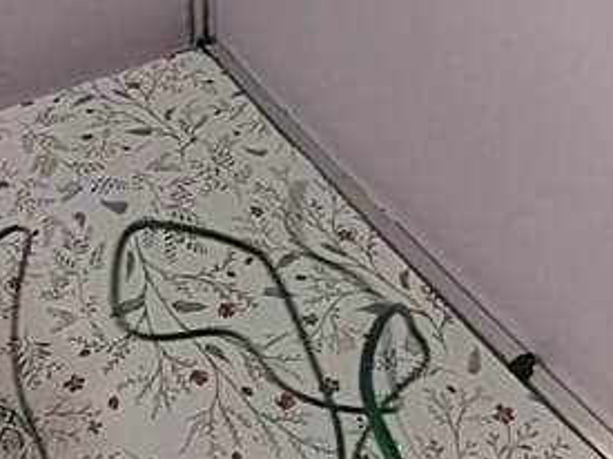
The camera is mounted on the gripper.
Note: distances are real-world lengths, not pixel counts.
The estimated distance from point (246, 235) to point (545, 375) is 0.309 metres.
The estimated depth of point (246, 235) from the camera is 0.738 metres.
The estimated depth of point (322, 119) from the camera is 0.833 metres.
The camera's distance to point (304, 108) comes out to 0.859 metres.
